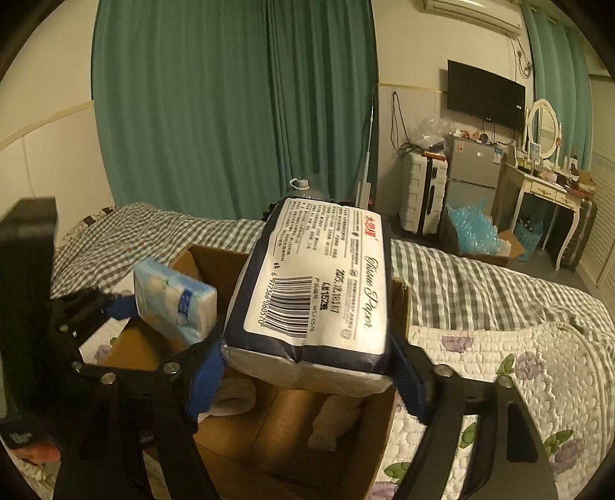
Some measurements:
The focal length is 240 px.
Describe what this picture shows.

Robotic gripper jaws hold a pack of tissue paper above an open cardboard box on a bed, in a room with curtains, a wall-mounted screen and a dressing table.

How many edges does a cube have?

Twelve edges

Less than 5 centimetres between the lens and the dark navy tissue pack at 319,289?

no

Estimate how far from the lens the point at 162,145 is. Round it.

92 centimetres

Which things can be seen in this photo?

Gripper, tissue packs, cardboard box, bed, curtains, suitcase, TV, small fridge, dressing table, mirror, air conditioner

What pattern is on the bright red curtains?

The curtains are green and plain.

